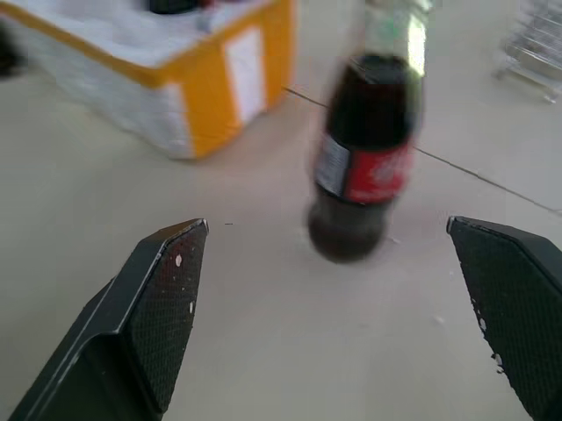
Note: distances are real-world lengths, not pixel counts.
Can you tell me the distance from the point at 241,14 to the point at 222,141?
0.103 m

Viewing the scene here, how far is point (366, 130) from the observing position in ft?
0.538

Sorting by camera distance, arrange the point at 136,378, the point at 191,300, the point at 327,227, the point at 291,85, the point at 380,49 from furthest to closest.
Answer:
the point at 291,85
the point at 327,227
the point at 380,49
the point at 191,300
the point at 136,378

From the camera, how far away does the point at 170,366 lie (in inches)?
2.81

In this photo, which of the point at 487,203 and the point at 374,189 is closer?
the point at 374,189

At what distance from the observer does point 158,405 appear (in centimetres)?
6.6

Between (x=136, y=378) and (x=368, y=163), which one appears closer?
(x=136, y=378)

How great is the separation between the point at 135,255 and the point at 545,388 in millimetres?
84

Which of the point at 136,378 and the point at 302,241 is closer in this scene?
the point at 136,378

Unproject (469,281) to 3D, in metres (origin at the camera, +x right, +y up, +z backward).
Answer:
(0.051, -0.019, -0.091)

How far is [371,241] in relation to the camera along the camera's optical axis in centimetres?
23.6

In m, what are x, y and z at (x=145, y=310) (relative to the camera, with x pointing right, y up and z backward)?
(-0.024, -0.018, -0.063)

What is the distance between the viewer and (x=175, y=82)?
23.4 centimetres

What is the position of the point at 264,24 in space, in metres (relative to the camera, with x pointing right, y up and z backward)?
(-0.011, 0.150, -0.278)

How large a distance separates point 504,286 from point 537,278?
0.011 metres

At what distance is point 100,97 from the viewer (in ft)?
0.984

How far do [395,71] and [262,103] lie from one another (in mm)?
195

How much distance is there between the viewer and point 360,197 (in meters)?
0.191

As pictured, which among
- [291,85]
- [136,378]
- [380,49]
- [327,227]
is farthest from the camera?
[291,85]

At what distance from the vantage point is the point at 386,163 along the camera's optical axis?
174mm

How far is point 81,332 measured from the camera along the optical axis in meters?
0.057

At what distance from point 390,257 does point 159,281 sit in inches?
8.28

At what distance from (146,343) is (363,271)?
0.667ft
